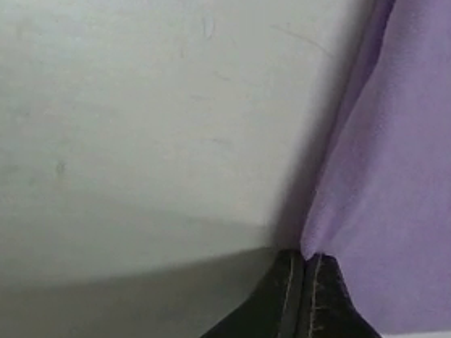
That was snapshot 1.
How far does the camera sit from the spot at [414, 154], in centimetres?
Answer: 15.8 cm.
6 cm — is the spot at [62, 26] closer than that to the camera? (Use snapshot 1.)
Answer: No.
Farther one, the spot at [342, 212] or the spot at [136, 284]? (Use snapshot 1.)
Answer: The spot at [342, 212].
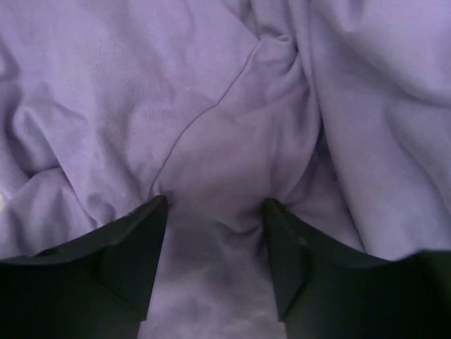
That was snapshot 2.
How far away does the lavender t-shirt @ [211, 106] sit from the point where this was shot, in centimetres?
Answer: 13.4 cm.
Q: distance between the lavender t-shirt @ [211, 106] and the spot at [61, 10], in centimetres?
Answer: 9.2 cm.
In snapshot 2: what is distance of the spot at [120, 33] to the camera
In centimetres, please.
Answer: 13.6 cm.
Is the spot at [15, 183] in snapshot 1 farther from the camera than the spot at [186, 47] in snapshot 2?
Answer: No.
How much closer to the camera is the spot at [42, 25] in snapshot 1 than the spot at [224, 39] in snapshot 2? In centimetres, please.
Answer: 2.4 cm.
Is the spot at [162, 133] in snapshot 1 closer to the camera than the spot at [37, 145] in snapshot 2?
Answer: Yes.
